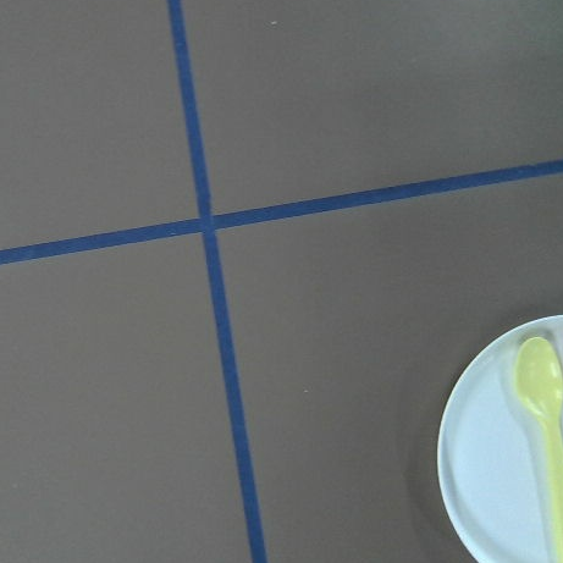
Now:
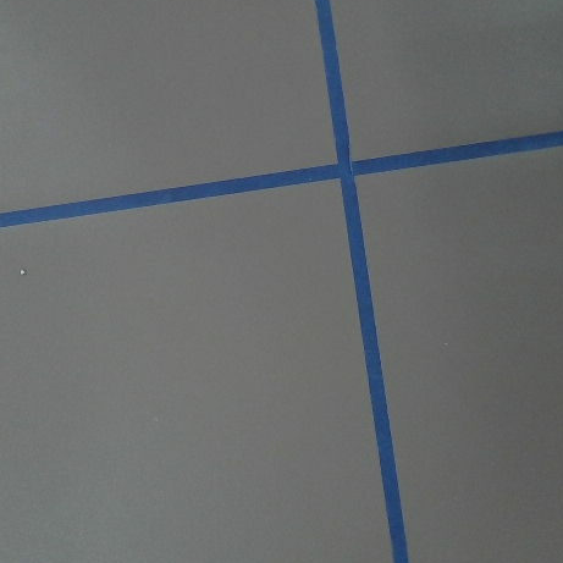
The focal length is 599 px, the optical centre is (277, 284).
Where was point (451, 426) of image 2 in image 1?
[315, 473]
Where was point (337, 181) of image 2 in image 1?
[199, 234]
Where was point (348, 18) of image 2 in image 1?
[207, 80]
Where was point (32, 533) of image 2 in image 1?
out of view
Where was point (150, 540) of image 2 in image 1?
out of view
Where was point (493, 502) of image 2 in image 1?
[360, 547]
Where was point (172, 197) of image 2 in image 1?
[35, 253]
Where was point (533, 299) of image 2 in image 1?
[388, 344]
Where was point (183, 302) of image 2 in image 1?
[46, 359]
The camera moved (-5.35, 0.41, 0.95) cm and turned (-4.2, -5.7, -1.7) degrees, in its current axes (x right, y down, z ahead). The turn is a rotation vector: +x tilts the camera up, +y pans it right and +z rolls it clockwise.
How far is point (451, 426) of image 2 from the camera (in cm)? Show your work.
Match in image 1: (315, 473)
Lens distortion: small
Corrected for the turn = (315, 473) rotated by (4.2, 5.7, 1.7) degrees = (369, 429)
Disparity in x = 369 − 451 = -82 px
Pixels from centre = 369 − 277 = 92 px
Depth = (focal length × move right − pixels from centre × move ahead) / disparity = (599 × (-5.35) − 92 × 0.95) / (-82) = (-3204.65 − 87.4) / (-82) = -3292.05 / (-82) = 40.1 cm
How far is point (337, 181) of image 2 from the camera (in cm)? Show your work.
Match in image 1: (199, 234)
Lens distortion: small
Corrected for the turn = (199, 234) rotated by (4.2, 5.7, 1.7) degrees = (261, 189)
Disparity in x = 261 − 337 = -76 px
Pixels from centre = 261 − 277 = -16 px
Depth = (focal length × move right − pixels from centre × move ahead) / disparity = (599 × (-5.35) − (-16) × 0.95) / (-76) = (-3204.65 − (-15.2)) / (-76) = -3189.45 / (-76) = 42.0 cm
